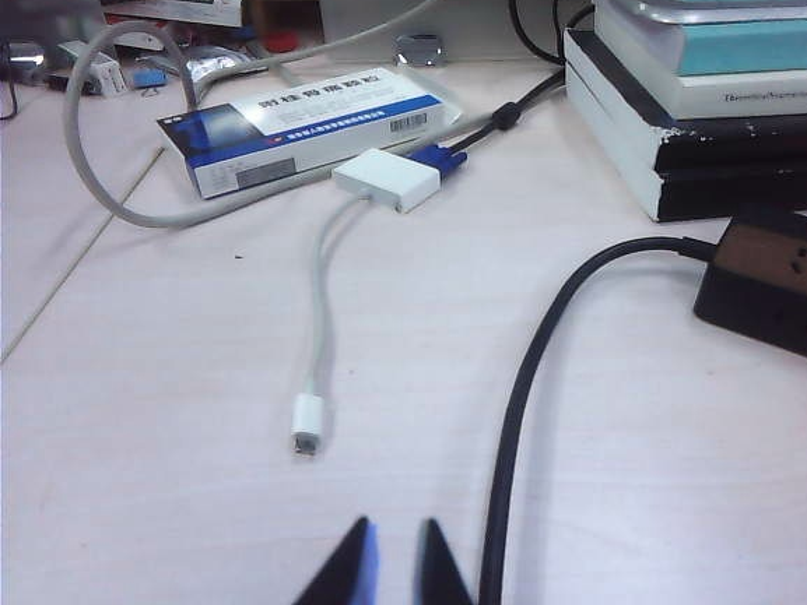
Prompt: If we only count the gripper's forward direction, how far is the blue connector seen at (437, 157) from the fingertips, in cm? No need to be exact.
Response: 35

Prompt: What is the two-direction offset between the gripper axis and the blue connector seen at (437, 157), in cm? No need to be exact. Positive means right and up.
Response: [-1, -6]

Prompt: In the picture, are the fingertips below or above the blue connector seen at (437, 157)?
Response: below

